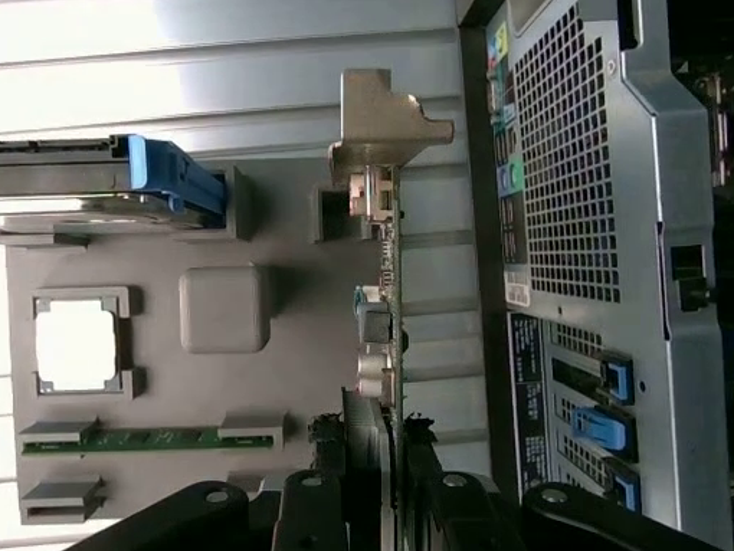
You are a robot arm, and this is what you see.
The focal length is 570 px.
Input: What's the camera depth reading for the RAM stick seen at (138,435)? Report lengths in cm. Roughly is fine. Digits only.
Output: 32
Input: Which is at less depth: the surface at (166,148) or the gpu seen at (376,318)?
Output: gpu seen at (376,318)
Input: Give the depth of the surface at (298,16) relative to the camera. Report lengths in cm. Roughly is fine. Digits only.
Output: 33
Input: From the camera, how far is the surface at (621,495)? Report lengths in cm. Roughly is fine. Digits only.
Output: 20
